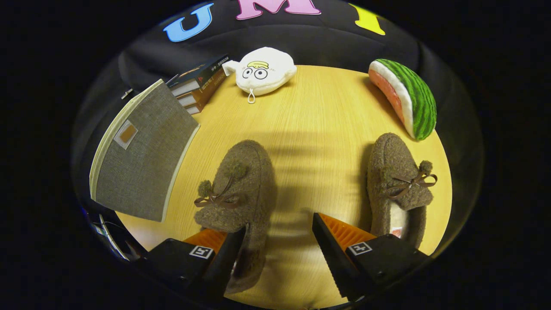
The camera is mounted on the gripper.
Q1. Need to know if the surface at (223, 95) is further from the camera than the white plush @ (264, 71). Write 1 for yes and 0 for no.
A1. 1

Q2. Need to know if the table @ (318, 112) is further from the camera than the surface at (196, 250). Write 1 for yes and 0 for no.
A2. 1

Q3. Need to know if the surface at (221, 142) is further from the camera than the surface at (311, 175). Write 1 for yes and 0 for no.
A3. 1

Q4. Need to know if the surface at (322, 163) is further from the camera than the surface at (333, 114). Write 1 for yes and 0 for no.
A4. 0

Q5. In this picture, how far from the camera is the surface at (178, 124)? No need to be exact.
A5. It's roughly 23 centimetres from the lens.

